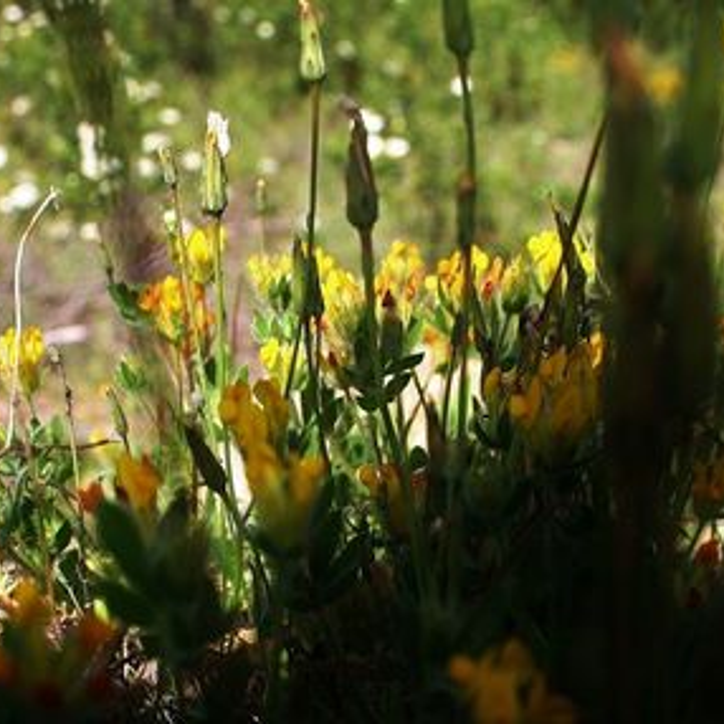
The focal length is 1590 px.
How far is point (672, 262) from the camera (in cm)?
17.5
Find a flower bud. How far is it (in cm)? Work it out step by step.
Pixel: (360, 175)
Endpoints: (355, 107), (363, 229)
Size in pixels = √((363 - 355)² + (229 - 107)²) = 122 px
Real size ≈ 1.8 cm
Depth = focal length × real size / size in pixels = 1590 × 1.8 / 122 = 23.5 cm
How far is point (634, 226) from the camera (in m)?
0.171
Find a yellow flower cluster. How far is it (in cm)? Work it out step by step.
Pixel: (272, 459)
Endpoints: (244, 383), (299, 543)
Size in pixels = √((299 - 244)² + (543 - 383)²) = 169 px
Real size ≈ 2.5 cm
Depth = focal length × real size / size in pixels = 1590 × 2.5 / 169 = 23.5 cm
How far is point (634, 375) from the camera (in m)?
0.177
